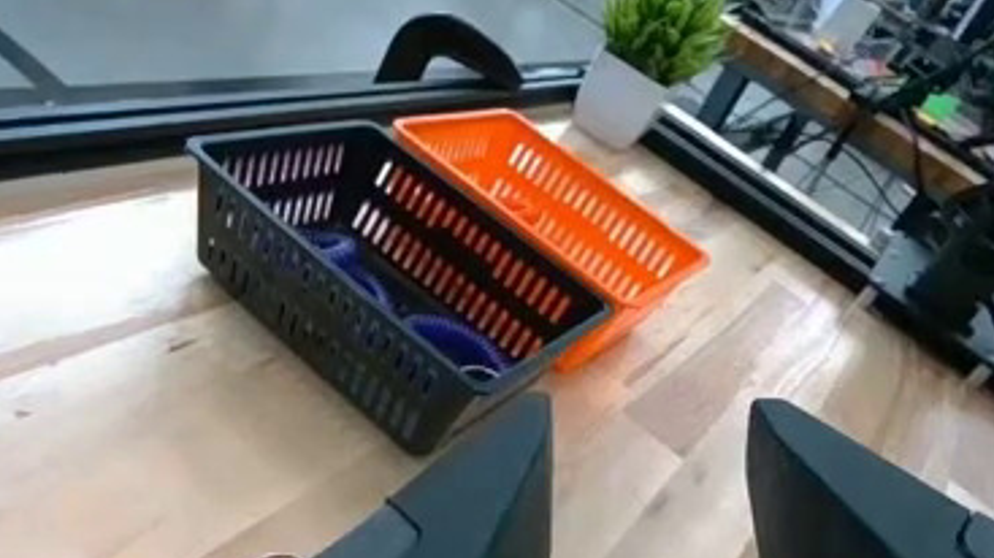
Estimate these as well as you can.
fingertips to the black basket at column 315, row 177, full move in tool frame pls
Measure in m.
0.138 m left / 0.033 m down / 0.301 m forward

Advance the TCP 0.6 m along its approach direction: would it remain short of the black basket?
no

